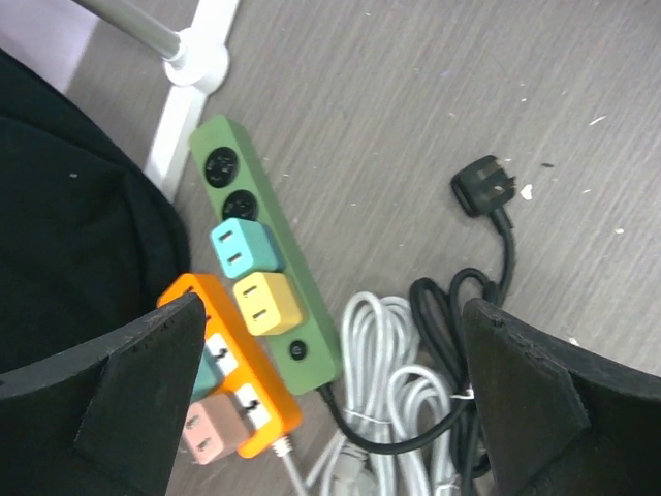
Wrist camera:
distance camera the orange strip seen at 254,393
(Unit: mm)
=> 349 millimetres
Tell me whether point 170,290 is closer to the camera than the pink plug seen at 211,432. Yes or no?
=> no
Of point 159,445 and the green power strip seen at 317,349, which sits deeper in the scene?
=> the green power strip seen at 317,349
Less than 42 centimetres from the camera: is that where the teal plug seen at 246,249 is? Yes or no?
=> yes
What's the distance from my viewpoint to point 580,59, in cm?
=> 30.4 centimetres
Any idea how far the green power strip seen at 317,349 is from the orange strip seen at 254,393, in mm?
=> 65 millimetres
